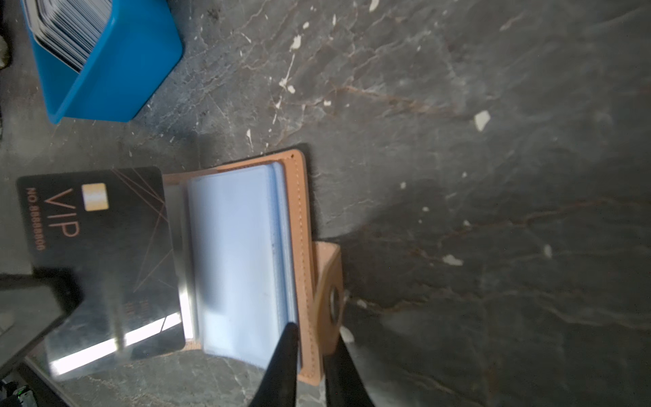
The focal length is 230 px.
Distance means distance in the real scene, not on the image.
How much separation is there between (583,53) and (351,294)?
10.8 centimetres

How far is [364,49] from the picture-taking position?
96 millimetres

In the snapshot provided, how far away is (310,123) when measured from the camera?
0.108 m

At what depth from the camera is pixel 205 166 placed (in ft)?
0.463

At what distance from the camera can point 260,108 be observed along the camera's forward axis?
12.1cm

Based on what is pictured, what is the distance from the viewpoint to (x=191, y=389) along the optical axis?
0.514 feet

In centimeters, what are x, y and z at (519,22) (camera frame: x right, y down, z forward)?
(6.8, -5.5, 7.4)

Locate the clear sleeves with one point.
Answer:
[239,260]

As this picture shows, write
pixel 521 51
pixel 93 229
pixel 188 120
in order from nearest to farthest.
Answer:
1. pixel 521 51
2. pixel 93 229
3. pixel 188 120

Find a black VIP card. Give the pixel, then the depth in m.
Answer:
(98, 247), 0.104 m

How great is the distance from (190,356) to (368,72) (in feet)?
0.634

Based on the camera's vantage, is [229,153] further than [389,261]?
Yes

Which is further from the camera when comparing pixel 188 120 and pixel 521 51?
pixel 188 120

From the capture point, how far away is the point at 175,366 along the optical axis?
0.164m

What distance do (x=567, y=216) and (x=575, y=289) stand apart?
0.84 inches

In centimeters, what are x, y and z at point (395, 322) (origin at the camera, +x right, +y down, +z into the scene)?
(3.5, 4.6, 9.5)

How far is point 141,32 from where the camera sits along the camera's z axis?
4.73 inches

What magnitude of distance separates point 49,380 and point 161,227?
0.359 metres

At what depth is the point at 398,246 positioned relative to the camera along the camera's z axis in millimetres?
93
